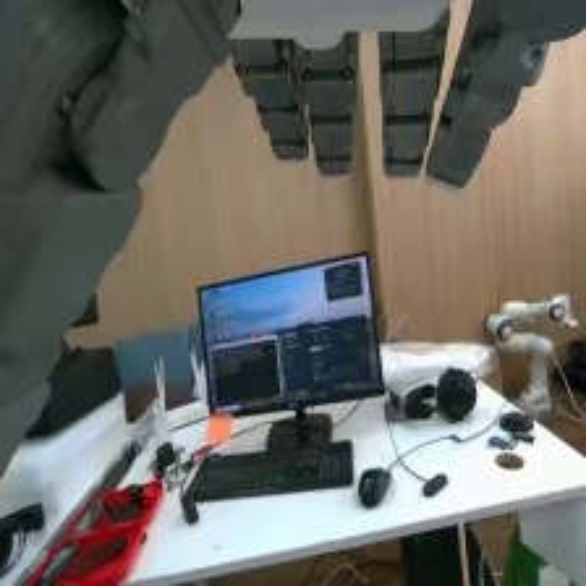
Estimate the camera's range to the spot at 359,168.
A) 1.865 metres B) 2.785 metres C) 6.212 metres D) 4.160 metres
B) 2.785 metres
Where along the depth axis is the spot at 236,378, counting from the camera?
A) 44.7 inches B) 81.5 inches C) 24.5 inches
A) 44.7 inches
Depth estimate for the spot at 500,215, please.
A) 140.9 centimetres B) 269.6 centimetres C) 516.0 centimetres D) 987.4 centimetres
B) 269.6 centimetres
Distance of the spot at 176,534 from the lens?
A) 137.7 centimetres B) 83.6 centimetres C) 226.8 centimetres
B) 83.6 centimetres
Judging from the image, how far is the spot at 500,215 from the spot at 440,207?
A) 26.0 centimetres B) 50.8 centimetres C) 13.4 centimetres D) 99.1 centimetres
B) 50.8 centimetres
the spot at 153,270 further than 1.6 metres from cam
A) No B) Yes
B) Yes
